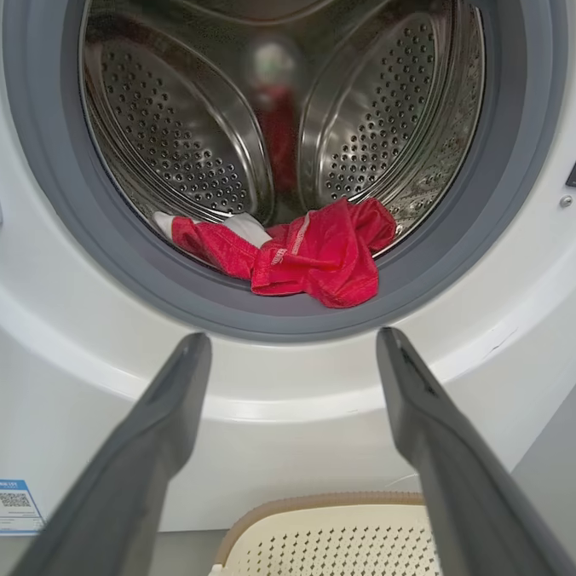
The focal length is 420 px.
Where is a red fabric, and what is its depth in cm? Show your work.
Pixel: (315, 260)
Edges: (192, 253), (371, 253)
Span in the image = 371 - 192 = 179 px
Real span: about 14.9 cm
Depth = focal length * real span / span in the image = 420 * 14.9 / 179 = 35.0 cm
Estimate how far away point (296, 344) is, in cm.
34.1
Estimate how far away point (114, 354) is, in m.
0.313
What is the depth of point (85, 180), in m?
0.245
